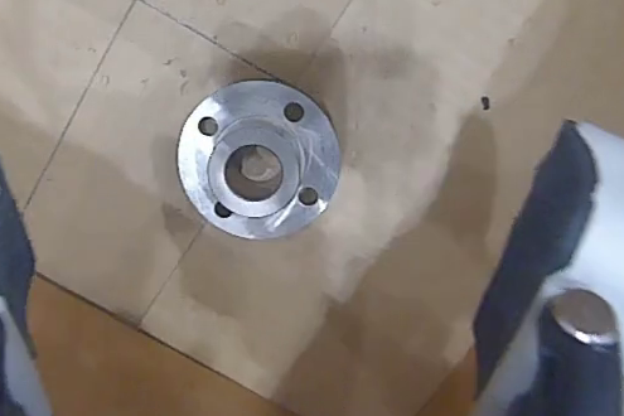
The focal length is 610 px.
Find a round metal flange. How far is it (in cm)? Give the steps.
Location: (256, 153)
Endpoints: (178, 159), (339, 159)
Size in the image = 339 - 178 = 161 px
Actual size ~ 5.4 cm
Depth = focal length * actual size / size in the image = 610 * 5.4 / 161 = 20.5 cm
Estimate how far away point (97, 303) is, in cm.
22.8
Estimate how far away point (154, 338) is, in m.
0.232
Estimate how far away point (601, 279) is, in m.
0.085
